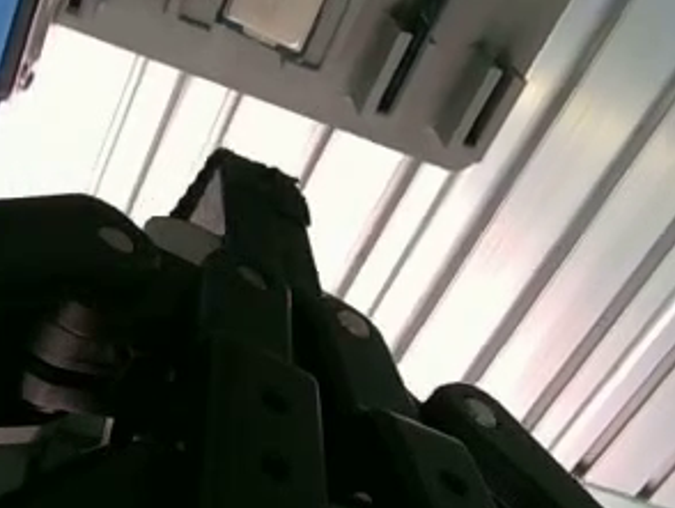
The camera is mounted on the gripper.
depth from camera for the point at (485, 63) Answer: Its depth is about 34.5 centimeters.
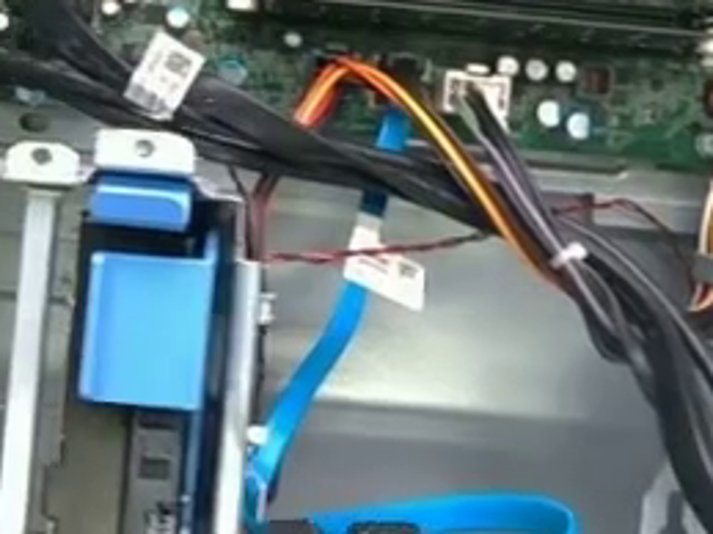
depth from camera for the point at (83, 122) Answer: Its depth is about 32.4 centimeters.
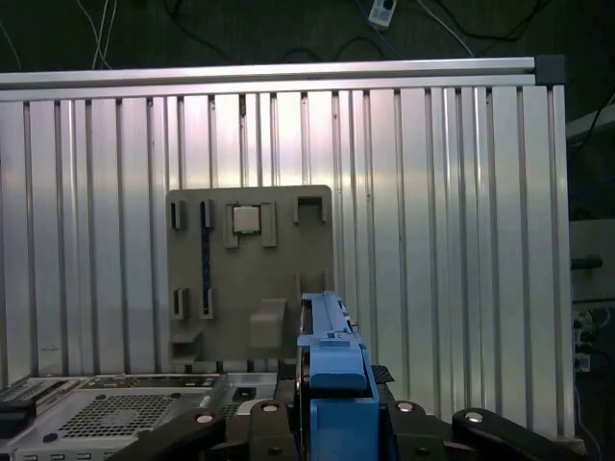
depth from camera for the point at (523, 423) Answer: Its depth is about 48.6 centimeters.
